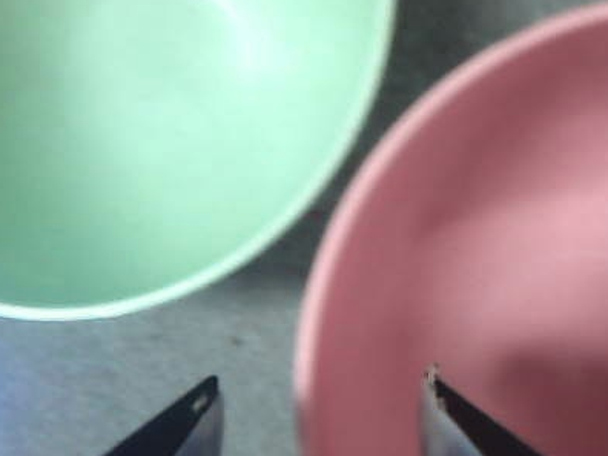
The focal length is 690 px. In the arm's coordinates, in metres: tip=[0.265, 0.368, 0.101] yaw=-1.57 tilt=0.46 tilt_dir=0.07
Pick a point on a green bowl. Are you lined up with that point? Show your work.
Green bowl: at (95, 79)
Going straight down, the gripper lands at: (321, 394)
Gap right in the image ~ -0.077 m
Gap up in the image ~ 0.091 m
Image right, in the arm's axes = (cos(yaw), sin(yaw)) = (cos(-1.57), sin(-1.57)) = (0.001, -1.000)
Image up, in the arm's axes = (-sin(yaw), cos(yaw)) = (1.000, 0.001)
Move = gap right * image right + gap up * image up = -0.077 * (0.001, -1.000) + 0.091 * (1.000, 0.001) = (0.091, 0.077) m
Target = tip + move = (0.265, 0.368) + (0.091, 0.077) = (0.356, 0.445) m
Distance to move = sqrt(0.091**2 + 0.077**2) = 0.119 m
Lined up (within 0.02 m)? 0.119 >= 0.02, so no
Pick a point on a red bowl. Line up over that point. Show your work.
Red bowl: at (587, 278)
Going straight down, the gripper lands at: (321, 394)
Gap right in the image ~ 0.075 m
Gap up in the image ~ 0.027 m
Image right, in the arm's axes = (cos(yaw), sin(yaw)) = (cos(-1.57), sin(-1.57)) = (0.001, -1.000)
Image up, in the arm's axes = (-sin(yaw), cos(yaw)) = (1.000, 0.001)
Move = gap right * image right + gap up * image up = 0.075 * (0.001, -1.000) + 0.027 * (1.000, 0.001) = (0.027, -0.075) m
Target = tip + move = (0.265, 0.368) + (0.027, -0.075) = (0.292, 0.293) m
Distance to move = sqrt(0.027**2 + (-0.075)**2) = 0.080 m
Already lined up (within 0.02 m)? 0.080 >= 0.02, so no
